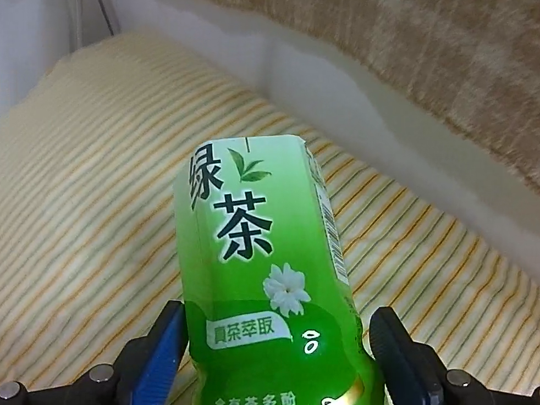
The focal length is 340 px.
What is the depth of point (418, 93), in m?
0.143
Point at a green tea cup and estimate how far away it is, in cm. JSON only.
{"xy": [268, 332], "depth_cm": 8.5}
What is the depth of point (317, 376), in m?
0.078
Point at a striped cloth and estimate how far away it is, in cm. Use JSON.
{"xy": [26, 249], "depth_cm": 17.4}
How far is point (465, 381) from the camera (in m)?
0.068
